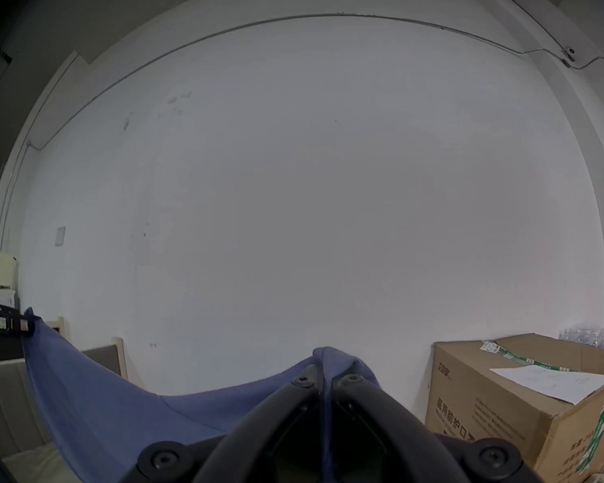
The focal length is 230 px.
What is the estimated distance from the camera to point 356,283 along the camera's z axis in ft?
2.606

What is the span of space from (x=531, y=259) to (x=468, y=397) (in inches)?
30.41

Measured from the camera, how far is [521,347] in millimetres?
472

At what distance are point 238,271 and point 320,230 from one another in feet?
1.158

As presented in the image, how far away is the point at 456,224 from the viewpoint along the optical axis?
2.529 ft

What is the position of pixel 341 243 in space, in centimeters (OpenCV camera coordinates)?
(14.3, 0.7, 83.2)

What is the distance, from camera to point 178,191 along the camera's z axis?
1011 mm

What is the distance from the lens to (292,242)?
33.97 inches

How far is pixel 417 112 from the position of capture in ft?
2.950

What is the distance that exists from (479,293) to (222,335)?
1.046 meters

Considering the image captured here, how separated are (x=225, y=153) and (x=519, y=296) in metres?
1.474

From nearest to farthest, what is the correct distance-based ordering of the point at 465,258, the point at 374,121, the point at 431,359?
the point at 431,359 → the point at 465,258 → the point at 374,121

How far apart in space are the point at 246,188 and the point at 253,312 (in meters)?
0.504

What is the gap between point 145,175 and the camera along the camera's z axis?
1087 mm

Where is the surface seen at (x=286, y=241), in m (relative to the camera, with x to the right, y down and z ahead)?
(-0.060, 0.000, 0.868)

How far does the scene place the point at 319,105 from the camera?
983mm

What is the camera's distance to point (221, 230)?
925mm

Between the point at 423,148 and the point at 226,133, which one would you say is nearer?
the point at 423,148

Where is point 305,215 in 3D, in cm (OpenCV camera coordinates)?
(1.1, -9.8, 87.6)

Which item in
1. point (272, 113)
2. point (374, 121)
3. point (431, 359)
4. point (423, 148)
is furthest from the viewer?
point (272, 113)

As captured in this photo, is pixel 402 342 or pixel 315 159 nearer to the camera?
pixel 402 342

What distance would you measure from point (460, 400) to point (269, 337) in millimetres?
672

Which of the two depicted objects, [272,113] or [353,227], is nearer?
[353,227]
